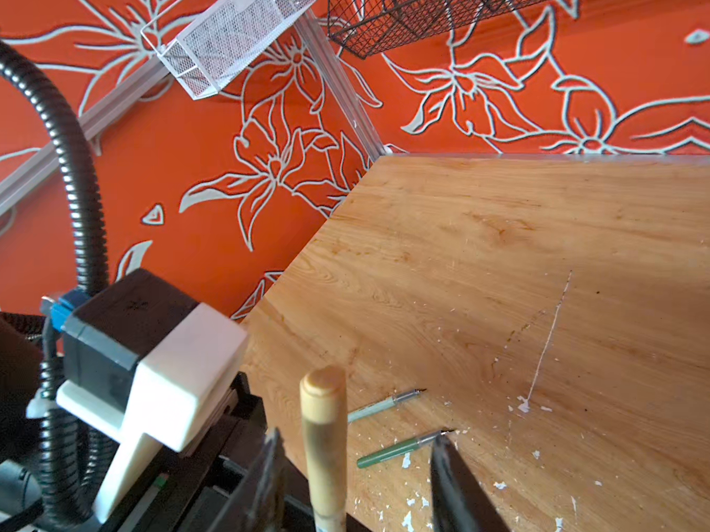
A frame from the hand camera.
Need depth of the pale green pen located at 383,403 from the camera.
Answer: Around 456 mm.
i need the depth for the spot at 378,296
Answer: Around 591 mm.
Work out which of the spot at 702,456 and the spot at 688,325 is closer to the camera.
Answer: The spot at 702,456.
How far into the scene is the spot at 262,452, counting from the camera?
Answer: Around 86 mm.
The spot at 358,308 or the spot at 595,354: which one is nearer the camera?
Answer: The spot at 595,354.
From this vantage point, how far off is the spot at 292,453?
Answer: Around 493 mm.
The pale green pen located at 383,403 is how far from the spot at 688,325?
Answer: Around 327 mm.
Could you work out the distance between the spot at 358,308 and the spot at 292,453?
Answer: Around 223 mm.
